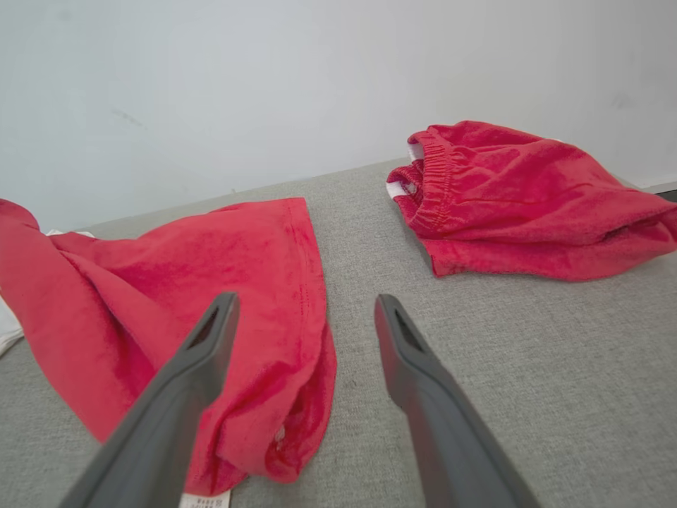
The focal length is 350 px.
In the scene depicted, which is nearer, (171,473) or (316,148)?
(171,473)

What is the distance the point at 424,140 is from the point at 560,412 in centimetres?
19.5

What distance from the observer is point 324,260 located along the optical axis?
0.866ft

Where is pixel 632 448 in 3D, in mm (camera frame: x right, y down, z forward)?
(122, 81, 149)

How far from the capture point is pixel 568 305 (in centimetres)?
20.9

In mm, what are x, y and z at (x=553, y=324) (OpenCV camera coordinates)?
(119, 39, 200)

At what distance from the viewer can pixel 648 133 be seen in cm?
73.2

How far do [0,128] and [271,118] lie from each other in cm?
48.9

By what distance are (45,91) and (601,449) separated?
801 mm

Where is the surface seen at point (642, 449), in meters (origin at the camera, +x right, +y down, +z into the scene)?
(0.126, 0.081, 0.148)

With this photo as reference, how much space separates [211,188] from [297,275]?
51.2 cm

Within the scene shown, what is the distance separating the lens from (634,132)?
72.7cm

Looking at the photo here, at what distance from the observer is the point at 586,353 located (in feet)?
0.604

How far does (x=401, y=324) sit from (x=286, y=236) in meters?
0.190

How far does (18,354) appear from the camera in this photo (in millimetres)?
235

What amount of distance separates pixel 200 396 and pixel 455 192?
0.203 m

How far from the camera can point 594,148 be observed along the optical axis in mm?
731

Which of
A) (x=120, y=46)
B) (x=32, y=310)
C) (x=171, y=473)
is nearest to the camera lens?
(x=171, y=473)

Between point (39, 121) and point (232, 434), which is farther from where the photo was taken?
point (39, 121)

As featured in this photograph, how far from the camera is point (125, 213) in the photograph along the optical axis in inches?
26.95

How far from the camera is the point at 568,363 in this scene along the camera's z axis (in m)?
0.181

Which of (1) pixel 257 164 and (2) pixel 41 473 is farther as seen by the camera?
(1) pixel 257 164

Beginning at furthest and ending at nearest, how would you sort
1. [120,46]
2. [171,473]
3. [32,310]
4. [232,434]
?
[120,46], [32,310], [232,434], [171,473]
